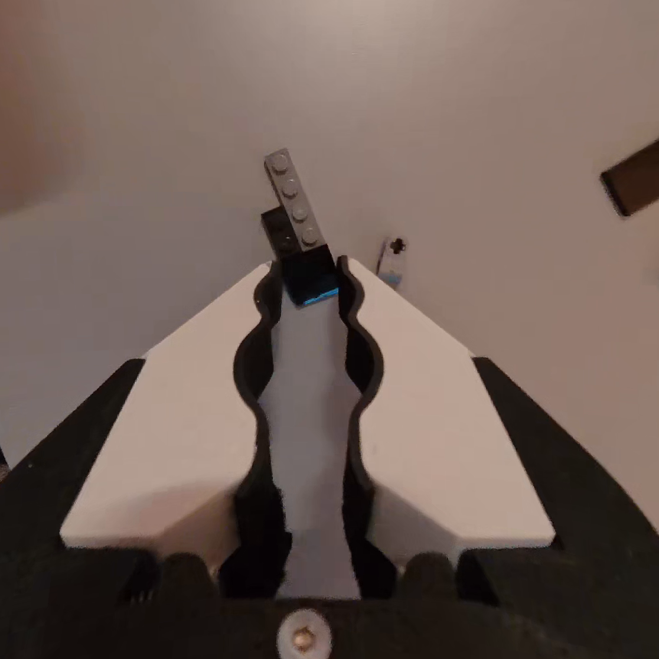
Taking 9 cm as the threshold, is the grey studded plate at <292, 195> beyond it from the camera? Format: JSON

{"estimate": true}

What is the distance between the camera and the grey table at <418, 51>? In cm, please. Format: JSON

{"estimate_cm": 14.5}

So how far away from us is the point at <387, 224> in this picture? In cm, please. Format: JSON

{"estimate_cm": 15.4}

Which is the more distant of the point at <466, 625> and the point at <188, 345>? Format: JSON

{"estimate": "point at <188, 345>"}

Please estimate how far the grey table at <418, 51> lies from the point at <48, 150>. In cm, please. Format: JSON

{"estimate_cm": 12.1}

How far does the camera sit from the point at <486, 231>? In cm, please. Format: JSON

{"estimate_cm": 15.5}

